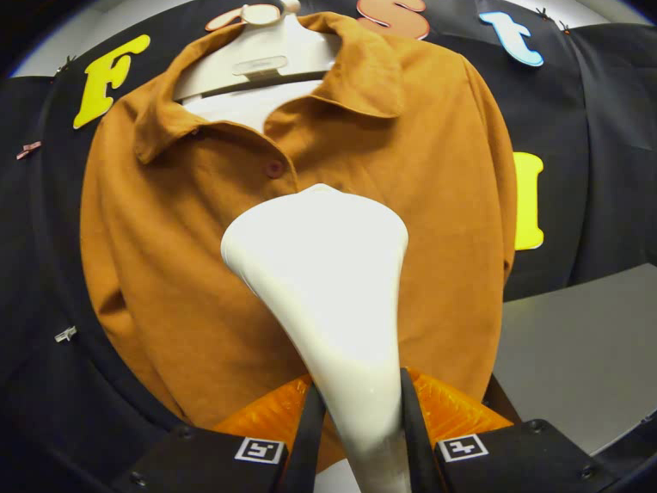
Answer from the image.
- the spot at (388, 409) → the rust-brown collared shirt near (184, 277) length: 19.2 centimeters
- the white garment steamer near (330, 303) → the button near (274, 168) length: 12.7 centimeters
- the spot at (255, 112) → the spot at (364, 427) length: 23.8 centimeters
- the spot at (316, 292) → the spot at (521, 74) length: 92.3 centimeters
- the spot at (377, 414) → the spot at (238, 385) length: 18.8 centimeters
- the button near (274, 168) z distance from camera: 19.5 centimeters
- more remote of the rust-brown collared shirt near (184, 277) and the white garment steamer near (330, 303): the rust-brown collared shirt
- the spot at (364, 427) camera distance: 9.9 centimeters
